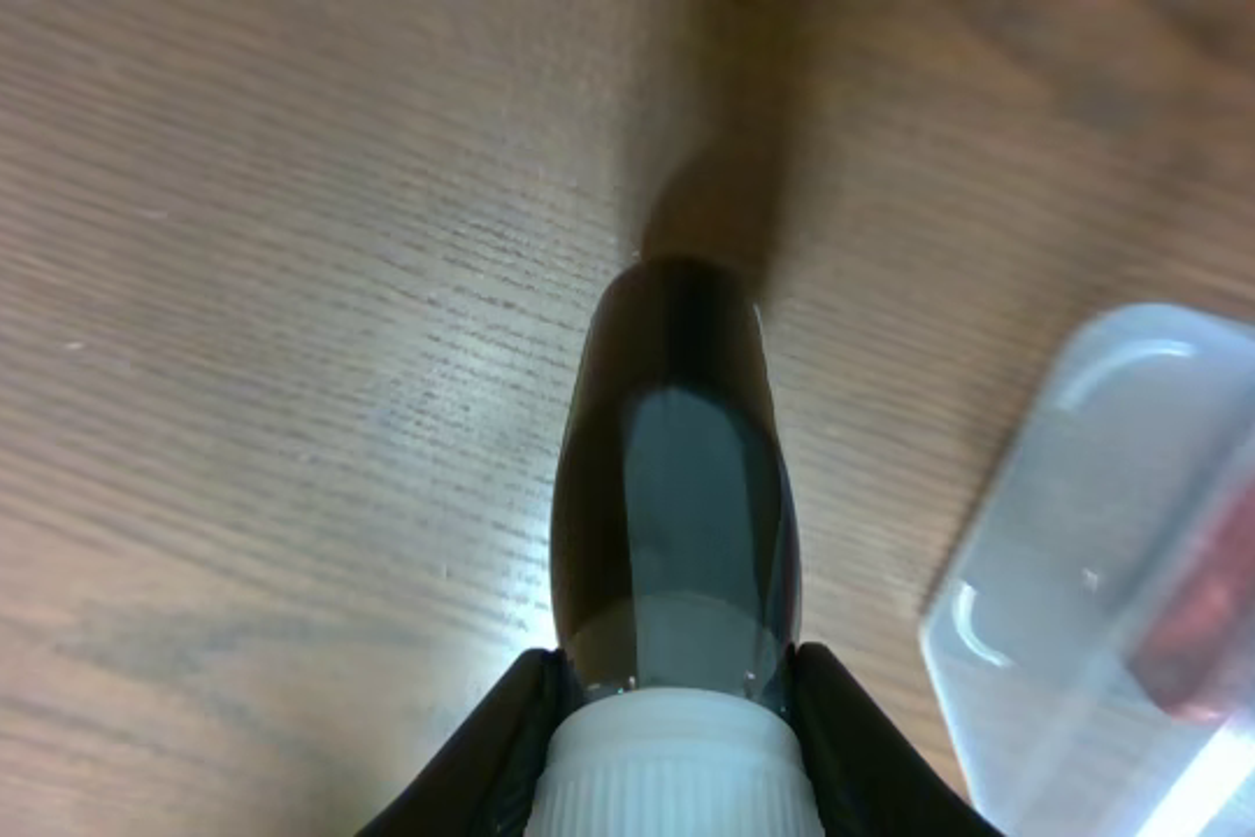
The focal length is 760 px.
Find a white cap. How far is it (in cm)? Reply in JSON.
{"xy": [675, 759], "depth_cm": 7.0}
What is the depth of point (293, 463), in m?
0.20
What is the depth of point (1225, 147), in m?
0.16
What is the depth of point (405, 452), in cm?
19.3
